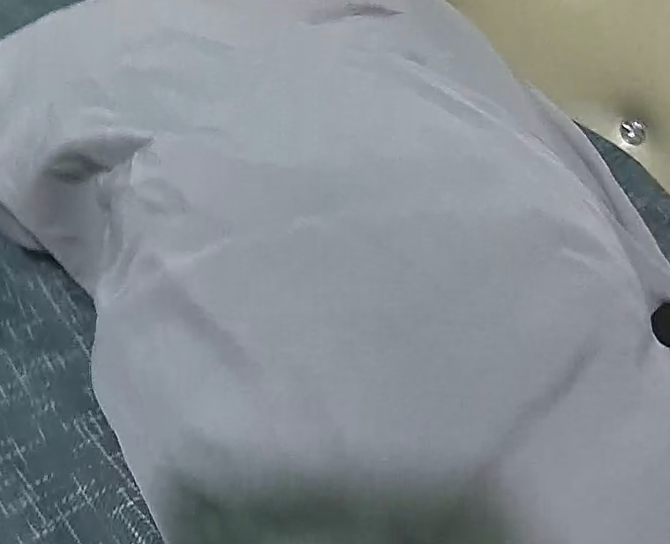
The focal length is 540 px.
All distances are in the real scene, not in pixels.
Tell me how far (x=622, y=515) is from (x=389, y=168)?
116 millimetres

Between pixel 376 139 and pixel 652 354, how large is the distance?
110mm

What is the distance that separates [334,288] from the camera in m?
0.14

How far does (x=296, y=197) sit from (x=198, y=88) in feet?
0.20

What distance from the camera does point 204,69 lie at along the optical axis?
17.9 centimetres

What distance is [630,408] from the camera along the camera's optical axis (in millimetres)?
143

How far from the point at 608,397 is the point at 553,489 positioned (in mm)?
36

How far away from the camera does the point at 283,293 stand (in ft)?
0.44

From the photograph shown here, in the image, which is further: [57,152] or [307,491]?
[57,152]

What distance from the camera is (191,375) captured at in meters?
0.12

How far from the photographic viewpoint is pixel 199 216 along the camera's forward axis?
0.14m

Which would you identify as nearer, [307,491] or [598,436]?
[307,491]

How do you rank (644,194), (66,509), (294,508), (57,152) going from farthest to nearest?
(644,194)
(57,152)
(66,509)
(294,508)

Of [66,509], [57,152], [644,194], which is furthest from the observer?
[644,194]

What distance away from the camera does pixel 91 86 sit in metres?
0.18

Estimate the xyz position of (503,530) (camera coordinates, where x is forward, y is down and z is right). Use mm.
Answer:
(115, 59, 41)

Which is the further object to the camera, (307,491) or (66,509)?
(66,509)

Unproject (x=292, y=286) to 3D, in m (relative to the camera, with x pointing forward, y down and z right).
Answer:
(0.134, 0.004, -0.010)

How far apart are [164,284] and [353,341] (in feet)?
0.16

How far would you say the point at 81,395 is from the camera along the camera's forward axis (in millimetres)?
160

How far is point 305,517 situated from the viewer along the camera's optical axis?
0.11 m

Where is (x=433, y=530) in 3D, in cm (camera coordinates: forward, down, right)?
(11.1, 5.6, 2.3)
